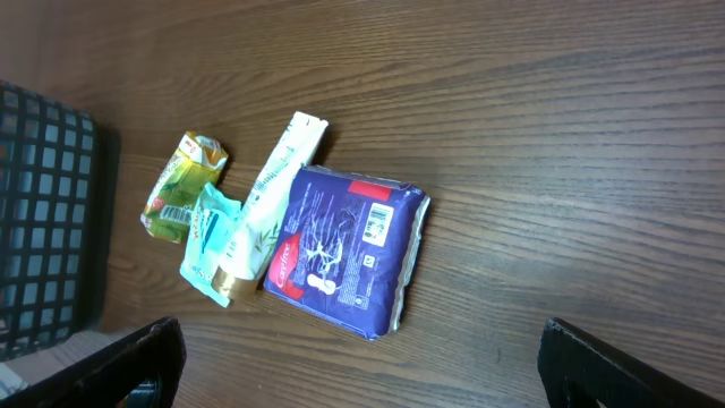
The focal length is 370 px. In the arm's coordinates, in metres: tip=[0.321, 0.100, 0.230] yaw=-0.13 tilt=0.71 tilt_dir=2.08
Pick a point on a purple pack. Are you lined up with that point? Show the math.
Purple pack: pixel (348, 241)
Going straight down, the gripper lands at: (489, 276)
Offset right in the picture ≈ -0.103 m
Offset up in the picture ≈ 0.028 m
Picture right, in the arm's axes = (cos(yaw), sin(yaw)) = (cos(-0.13), sin(-0.13)) = (0.992, -0.130)
Picture up, in the arm's axes = (-sin(yaw), cos(yaw)) = (0.130, 0.992)
Move = offset right * picture right + offset up * picture up = -0.103 * (0.992, -0.130) + 0.028 * (0.130, 0.992) = (-0.099, 0.041) m
Goal = tip + move = (0.321, 0.100) + (-0.099, 0.041) = (0.222, 0.141) m
Distance to move = sqrt((-0.099)^2 + 0.041^2) = 0.107 m
Lined up (within 0.02 m)? 0.107 >= 0.02, so no
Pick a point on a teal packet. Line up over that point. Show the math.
Teal packet: pixel (218, 210)
Going straight down, the gripper lands at: (489, 276)
Offset right in the picture ≈ -0.299 m
Offset up in the picture ≈ 0.065 m
Picture right, in the arm's axes = (cos(yaw), sin(yaw)) = (cos(-0.13), sin(-0.13)) = (0.992, -0.130)
Picture up, in the arm's axes = (-sin(yaw), cos(yaw)) = (0.130, 0.992)
Move = offset right * picture right + offset up * picture up = -0.299 * (0.992, -0.130) + 0.065 * (0.130, 0.992) = (-0.288, 0.103) m
Goal = tip + move = (0.321, 0.100) + (-0.288, 0.103) = (0.033, 0.203) m
Distance to move = sqrt((-0.288)^2 + 0.103^2) = 0.306 m
Lined up to begin with (within 0.02 m)? 0.306 >= 0.02, so no
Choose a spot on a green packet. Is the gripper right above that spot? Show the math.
Green packet: pixel (197, 162)
Going straight down, the gripper lands at: (489, 276)
Offset right in the picture ≈ -0.317 m
Offset up in the picture ≈ 0.120 m
Picture right, in the arm's axes = (cos(yaw), sin(yaw)) = (cos(-0.13), sin(-0.13)) = (0.992, -0.130)
Picture up, in the arm's axes = (-sin(yaw), cos(yaw)) = (0.130, 0.992)
Move = offset right * picture right + offset up * picture up = -0.317 * (0.992, -0.130) + 0.120 * (0.130, 0.992) = (-0.299, 0.160) m
Goal = tip + move = (0.321, 0.100) + (-0.299, 0.160) = (0.022, 0.260) m
Distance to move = sqrt((-0.299)^2 + 0.160^2) = 0.339 m
Lined up (within 0.02 m)? 0.339 >= 0.02, so no
